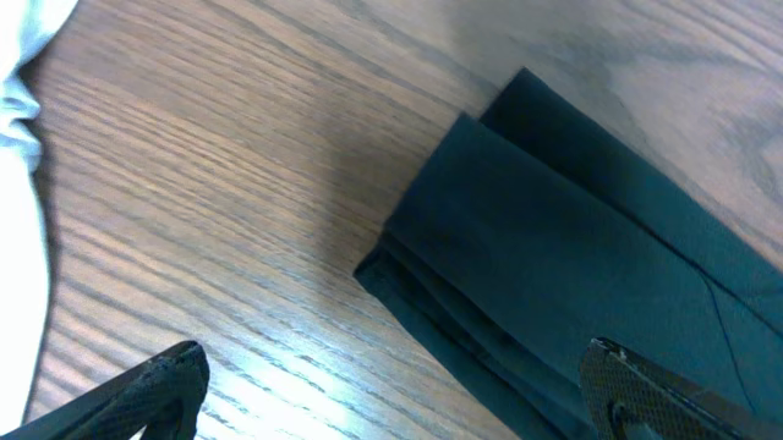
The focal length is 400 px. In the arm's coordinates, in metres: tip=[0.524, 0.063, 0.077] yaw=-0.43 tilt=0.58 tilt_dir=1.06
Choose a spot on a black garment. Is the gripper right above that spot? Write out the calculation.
Black garment: pixel (547, 251)
Where the gripper would land: (381, 318)
Offset right in the picture ~ 0.075 m
Offset up in the picture ~ 0.031 m
Picture right, in the arm's axes = (cos(yaw), sin(yaw)) = (cos(-0.43), sin(-0.43)) = (0.909, -0.417)
Picture up, in the arm's axes = (-sin(yaw), cos(yaw)) = (0.417, 0.909)
Move = offset right * picture right + offset up * picture up = 0.075 * (0.909, -0.417) + 0.031 * (0.417, 0.909) = (0.081, -0.003) m
Goal = tip + move = (0.524, 0.063) + (0.081, -0.003) = (0.605, 0.060) m
Length of the move = sqrt(0.081**2 + (-0.003)**2) = 0.081 m
Lined up (within 0.02 m)? 0.081 >= 0.02, so no
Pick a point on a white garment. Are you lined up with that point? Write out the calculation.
White garment: pixel (22, 331)
Where the gripper would land: (381, 318)
Offset right in the picture ~ -0.155 m
Offset up in the picture ~ -0.007 m
Picture right, in the arm's axes = (cos(yaw), sin(yaw)) = (cos(-0.43), sin(-0.43)) = (0.909, -0.417)
Picture up, in the arm's axes = (-sin(yaw), cos(yaw)) = (0.417, 0.909)
Move = offset right * picture right + offset up * picture up = -0.155 * (0.909, -0.417) + (-0.007) * (0.417, 0.909) = (-0.144, 0.058) m
Goal = tip + move = (0.524, 0.063) + (-0.144, 0.058) = (0.380, 0.121) m
Length of the move = sqrt((-0.144)**2 + 0.058**2) = 0.155 m
Lined up (within 0.02 m)? 0.155 >= 0.02, so no
